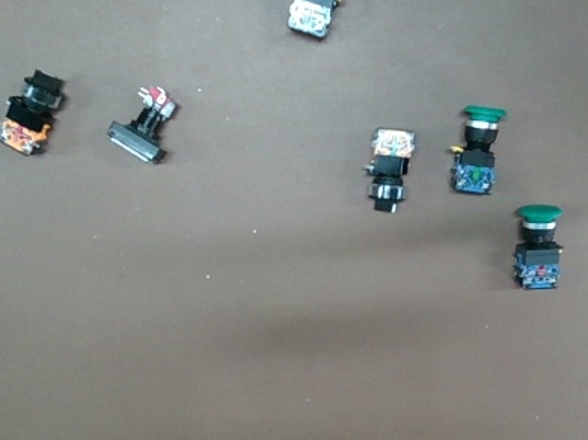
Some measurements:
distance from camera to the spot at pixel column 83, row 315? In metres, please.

~0.609 m

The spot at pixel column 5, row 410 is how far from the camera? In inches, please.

~24.8 in

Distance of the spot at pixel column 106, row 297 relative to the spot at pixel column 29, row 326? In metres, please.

~0.093 m

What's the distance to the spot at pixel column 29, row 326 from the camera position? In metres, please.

~0.613 m

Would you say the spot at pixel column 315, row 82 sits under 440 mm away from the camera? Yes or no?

no

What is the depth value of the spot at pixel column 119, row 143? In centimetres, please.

~55.3 cm

